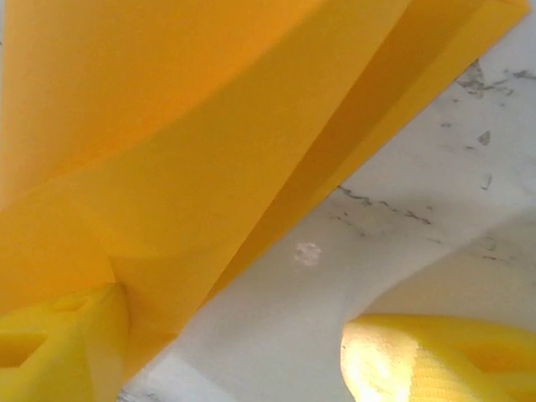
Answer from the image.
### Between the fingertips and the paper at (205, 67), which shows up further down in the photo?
the fingertips

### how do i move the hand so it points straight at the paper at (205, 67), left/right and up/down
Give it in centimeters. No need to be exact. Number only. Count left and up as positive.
1, 5

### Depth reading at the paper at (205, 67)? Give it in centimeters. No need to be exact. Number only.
8

